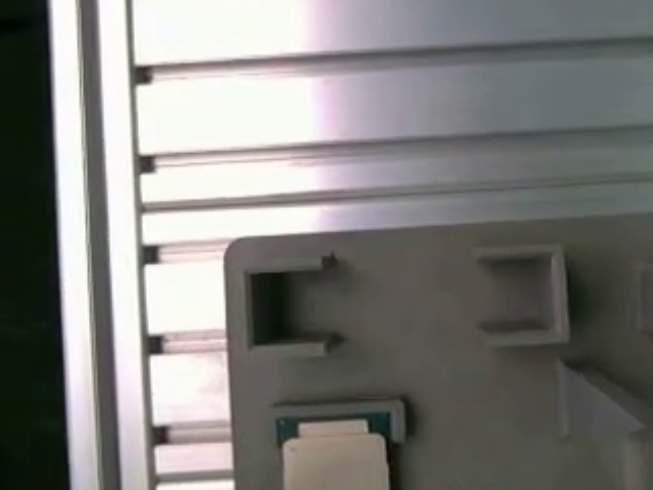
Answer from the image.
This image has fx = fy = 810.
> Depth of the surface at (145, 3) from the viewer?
Estimated at 0.366 meters.
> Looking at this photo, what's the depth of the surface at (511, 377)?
That's 0.344 meters.
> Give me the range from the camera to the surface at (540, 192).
It's roughly 0.349 meters from the lens.
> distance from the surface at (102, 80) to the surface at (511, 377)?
Just about 0.223 meters.
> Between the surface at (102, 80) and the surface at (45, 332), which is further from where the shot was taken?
The surface at (45, 332) is the more distant one.
